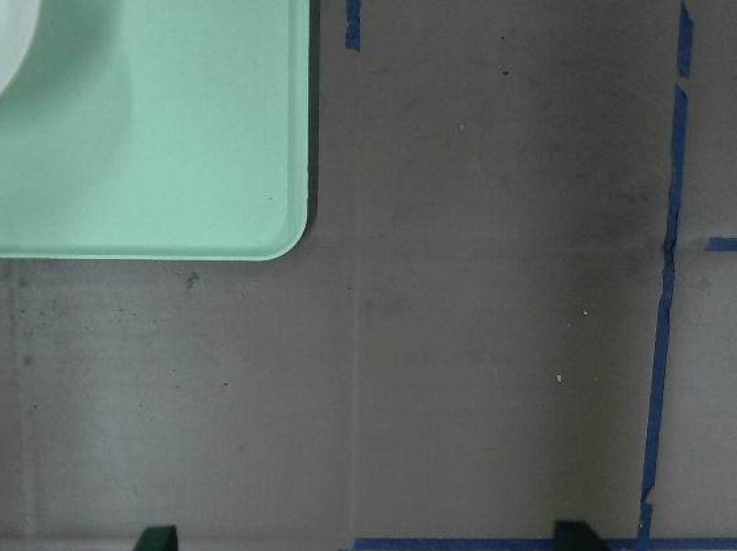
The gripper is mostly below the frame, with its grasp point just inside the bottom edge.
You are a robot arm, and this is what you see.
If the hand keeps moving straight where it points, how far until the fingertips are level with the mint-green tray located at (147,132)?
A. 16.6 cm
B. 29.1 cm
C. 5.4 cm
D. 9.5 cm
B. 29.1 cm
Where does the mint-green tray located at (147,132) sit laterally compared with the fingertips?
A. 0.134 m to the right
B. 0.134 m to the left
B. 0.134 m to the left
